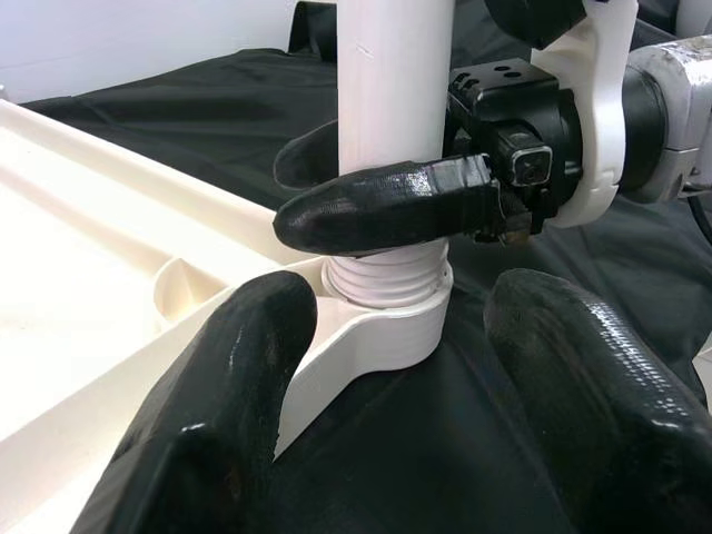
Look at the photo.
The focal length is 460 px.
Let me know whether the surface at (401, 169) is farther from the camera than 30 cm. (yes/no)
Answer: no
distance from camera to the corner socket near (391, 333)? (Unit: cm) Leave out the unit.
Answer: 16.9
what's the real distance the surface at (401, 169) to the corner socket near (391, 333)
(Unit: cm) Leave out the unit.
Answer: 6.8
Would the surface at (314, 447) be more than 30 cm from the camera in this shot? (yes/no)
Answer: no
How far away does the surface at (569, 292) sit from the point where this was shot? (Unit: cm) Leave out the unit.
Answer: 7.7
